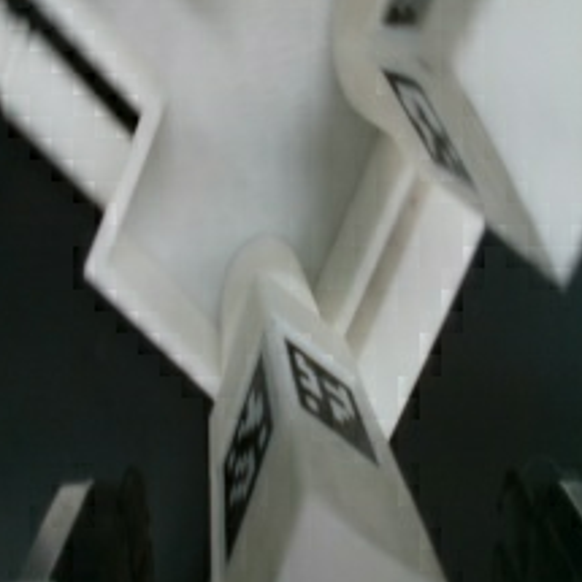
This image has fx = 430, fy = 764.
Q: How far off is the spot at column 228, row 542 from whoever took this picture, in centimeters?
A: 8.8 cm
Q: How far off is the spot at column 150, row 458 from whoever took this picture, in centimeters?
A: 16.2 cm
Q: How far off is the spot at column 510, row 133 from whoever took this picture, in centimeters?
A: 6.8 cm
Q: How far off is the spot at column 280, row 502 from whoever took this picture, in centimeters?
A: 7.3 cm
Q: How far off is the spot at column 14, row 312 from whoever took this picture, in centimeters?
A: 14.5 cm
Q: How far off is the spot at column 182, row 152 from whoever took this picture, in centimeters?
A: 14.5 cm
